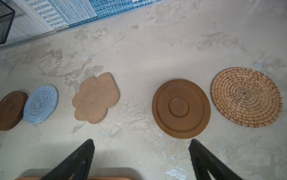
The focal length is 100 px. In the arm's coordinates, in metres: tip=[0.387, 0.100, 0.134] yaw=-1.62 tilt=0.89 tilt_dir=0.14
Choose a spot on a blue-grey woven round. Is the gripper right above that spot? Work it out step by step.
Blue-grey woven round: pixel (41, 104)
Spot straight below the gripper: (154, 140)
Gap right in the picture ~ -0.310 m
Gap up in the picture ~ 0.085 m
Picture right, in the arm's axes = (cos(yaw), sin(yaw)) = (cos(-1.62), sin(-1.62)) = (-0.049, -0.999)
Picture up, in the arm's axes = (-sin(yaw), cos(yaw)) = (0.999, -0.049)
Move = gap right * picture right + gap up * picture up = -0.310 * (-0.049, -0.999) + 0.085 * (0.999, -0.049) = (0.100, 0.306) m
New position = tip + move = (0.387, 0.100) + (0.100, 0.306) = (0.487, 0.406) m
Distance to move = sqrt(0.100**2 + 0.306**2) = 0.322 m
Lined up (within 0.02 m)? 0.322 >= 0.02, so no
